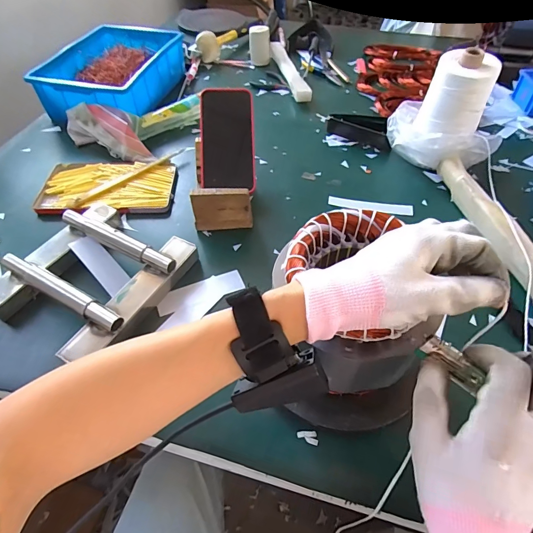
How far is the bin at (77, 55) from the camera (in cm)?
77.3
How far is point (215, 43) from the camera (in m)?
0.919
